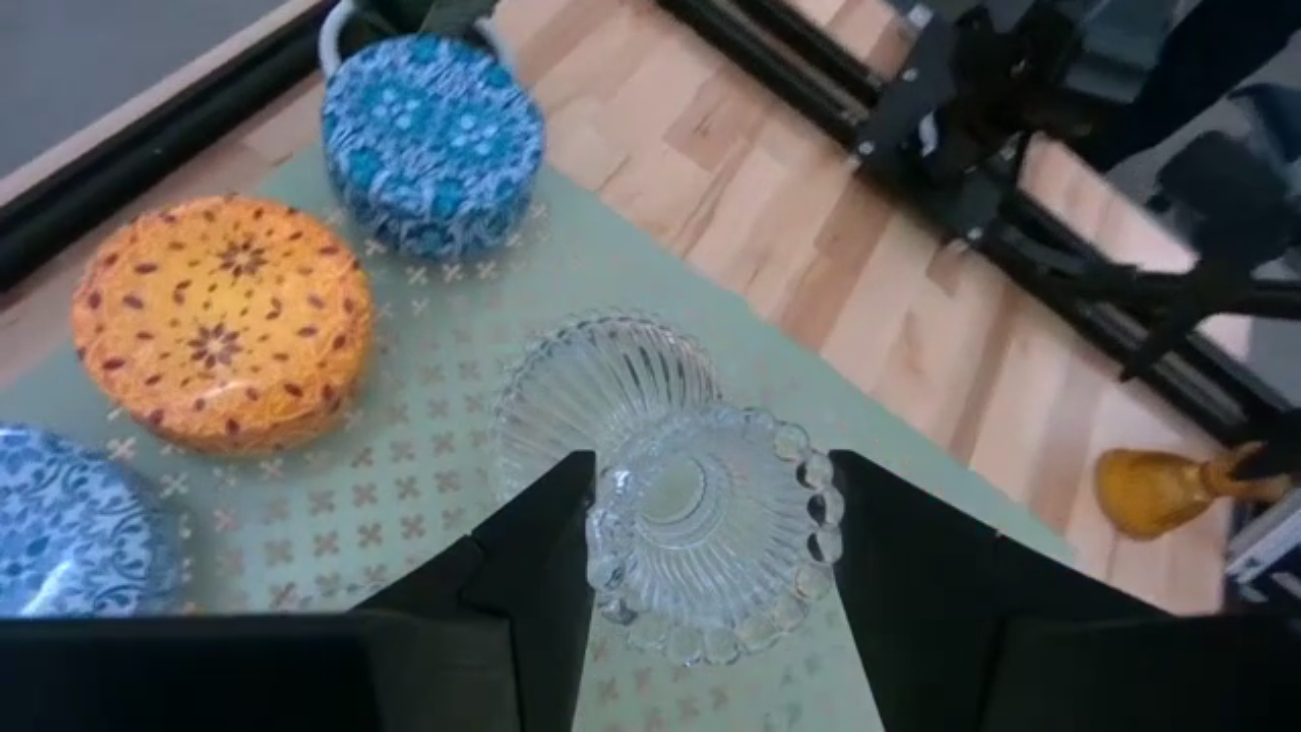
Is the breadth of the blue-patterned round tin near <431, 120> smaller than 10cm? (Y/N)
Y

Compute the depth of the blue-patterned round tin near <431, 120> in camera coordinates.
Looks like 0.194m.

